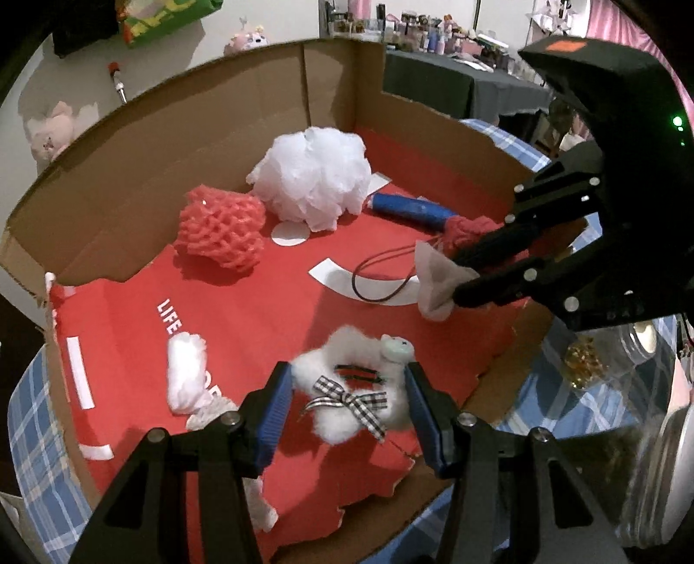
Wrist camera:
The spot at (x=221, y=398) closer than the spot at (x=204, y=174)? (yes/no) yes
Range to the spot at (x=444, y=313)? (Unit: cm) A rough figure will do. 16 centimeters, roughly.
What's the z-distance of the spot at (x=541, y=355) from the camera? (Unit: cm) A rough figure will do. Somewhere near 16 centimeters.
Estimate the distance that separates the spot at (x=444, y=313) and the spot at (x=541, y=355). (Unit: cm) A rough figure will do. About 9 centimeters.
